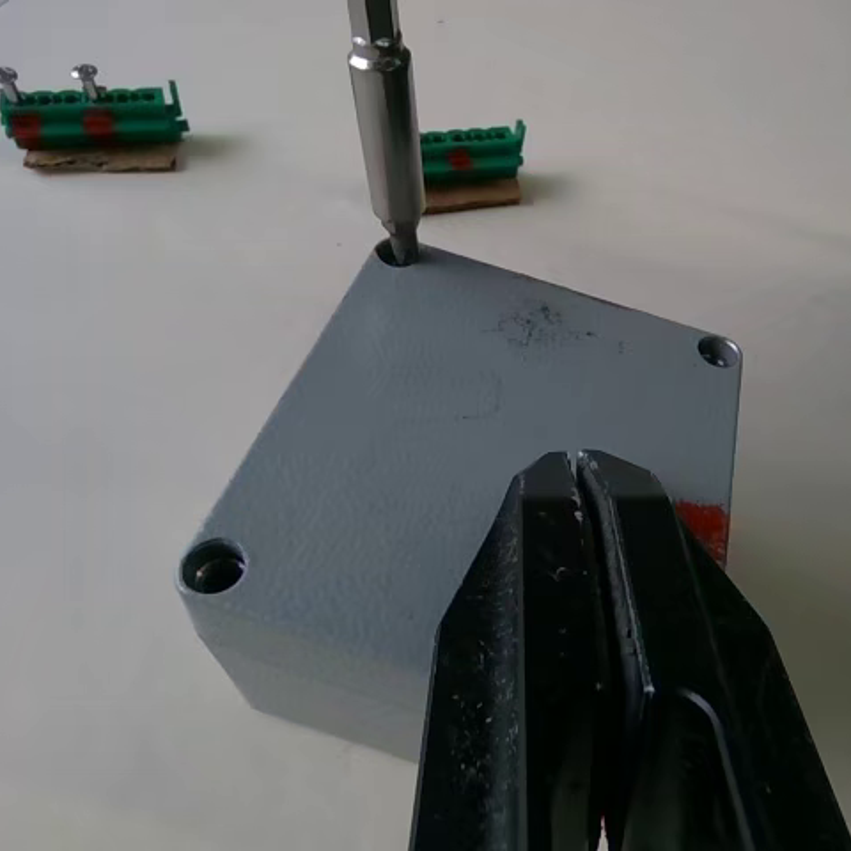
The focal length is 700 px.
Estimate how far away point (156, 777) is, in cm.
12.3
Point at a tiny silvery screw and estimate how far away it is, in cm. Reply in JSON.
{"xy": [2, 75], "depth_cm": 19.0}
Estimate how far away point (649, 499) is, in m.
0.084
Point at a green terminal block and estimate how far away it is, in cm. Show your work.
Location: (476, 155)
Edges: (472, 130), (478, 181)
Span in the image = √((478 - 472)² + (181 - 130)²) = 51 px
Actual span ≈ 1.5 cm
Distance = focal length × actual span / span in the image = 700 × 1.5 / 51 = 20.6 cm
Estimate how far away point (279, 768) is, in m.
0.127
